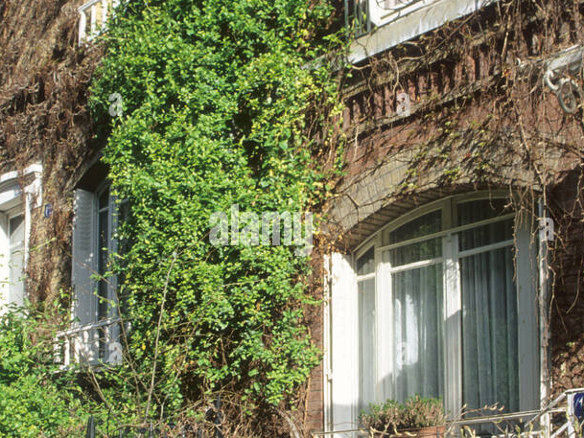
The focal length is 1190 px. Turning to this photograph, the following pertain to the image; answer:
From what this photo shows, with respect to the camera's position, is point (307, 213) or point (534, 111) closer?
point (534, 111)

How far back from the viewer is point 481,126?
8870 mm

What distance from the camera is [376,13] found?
32.7 ft

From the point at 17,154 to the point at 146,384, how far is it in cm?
468

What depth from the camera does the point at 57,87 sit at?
13.2 metres

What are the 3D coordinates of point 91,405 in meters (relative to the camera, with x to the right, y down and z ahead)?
(-1.83, 1.70, 10.75)

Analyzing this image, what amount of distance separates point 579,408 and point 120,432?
3.37 meters

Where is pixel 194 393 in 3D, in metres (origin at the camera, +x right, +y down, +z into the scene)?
(-0.84, 1.50, 10.20)

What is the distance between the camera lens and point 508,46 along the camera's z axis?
8.75m

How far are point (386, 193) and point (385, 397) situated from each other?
5.43ft

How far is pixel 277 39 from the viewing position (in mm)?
10366

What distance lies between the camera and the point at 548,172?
27.3 feet

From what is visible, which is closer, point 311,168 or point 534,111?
point 534,111

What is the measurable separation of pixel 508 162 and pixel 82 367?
462 cm

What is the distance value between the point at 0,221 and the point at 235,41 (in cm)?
547

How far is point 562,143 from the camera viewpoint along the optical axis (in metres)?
8.30

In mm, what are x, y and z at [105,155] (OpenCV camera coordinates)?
(-1743, -588, 11108)

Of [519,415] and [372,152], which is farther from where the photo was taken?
[372,152]

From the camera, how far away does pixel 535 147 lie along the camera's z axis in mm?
8353

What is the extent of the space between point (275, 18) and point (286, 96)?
795mm

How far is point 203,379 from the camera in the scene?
1006 centimetres
